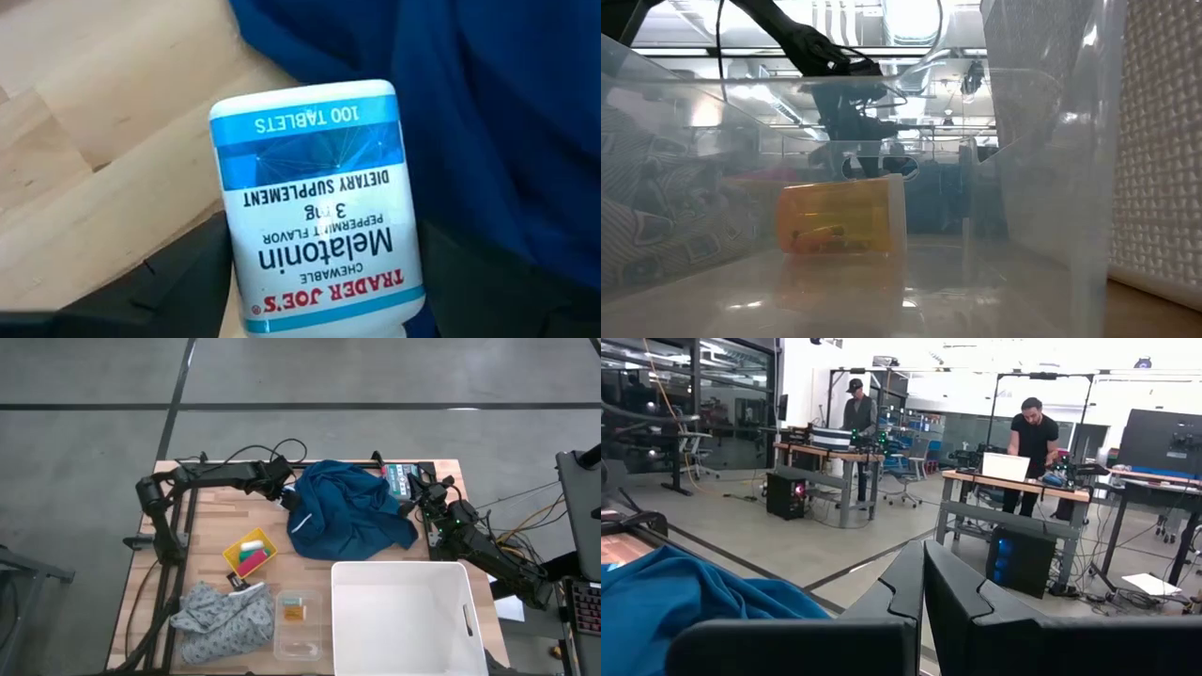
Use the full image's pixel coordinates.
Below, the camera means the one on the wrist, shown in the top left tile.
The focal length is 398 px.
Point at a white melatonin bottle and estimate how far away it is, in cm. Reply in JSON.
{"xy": [317, 209], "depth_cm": 9.3}
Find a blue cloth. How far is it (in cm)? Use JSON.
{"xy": [508, 80], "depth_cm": 10.2}
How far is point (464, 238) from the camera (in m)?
0.09
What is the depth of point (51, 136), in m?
0.16
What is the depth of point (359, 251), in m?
0.09
